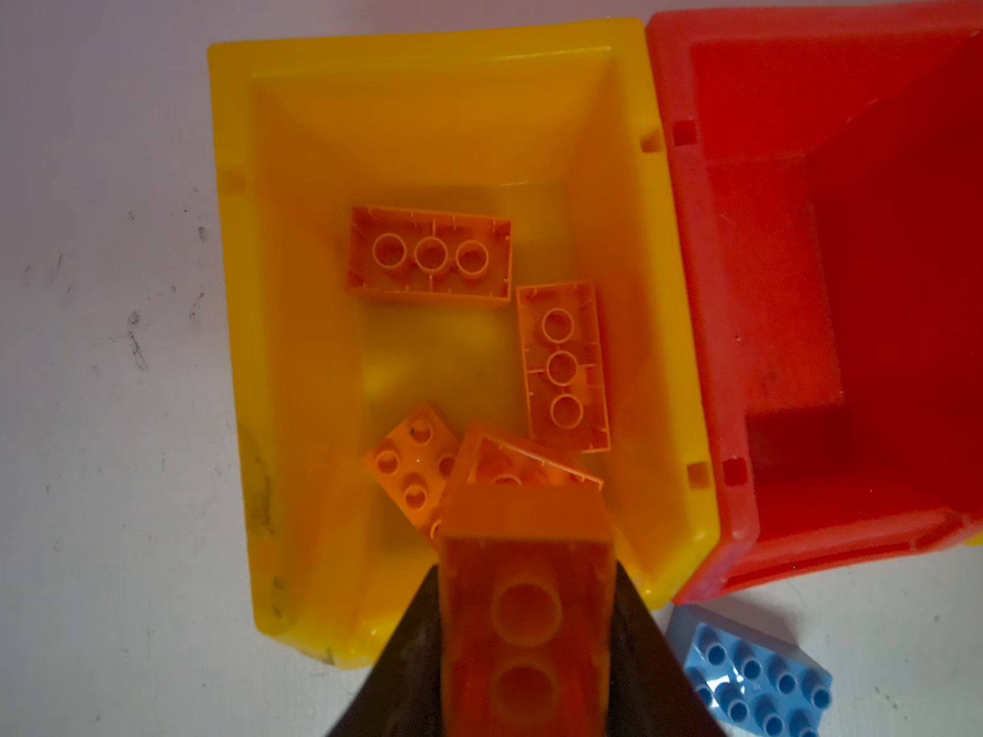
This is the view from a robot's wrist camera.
An instruction says 'move ___ from the orange brick seen at (431,258) to reach the blue lego seen at (760,685)' in the camera's view. Which word would make it wrong, left or right?
left
Of the statements the orange brick seen at (431,258) is nearer or the pronged orange lego seen at (527,540) is nearer, regarding closeness to the lens, which one holds?
the pronged orange lego is nearer
After turning the image 90 degrees clockwise, is the blue lego seen at (760,685) below or above the orange brick seen at (431,258)?
below
Trimming the image from the bottom edge upward, which of the blue lego seen at (760,685) or the pronged orange lego seen at (527,540) stays visible longer?
the pronged orange lego
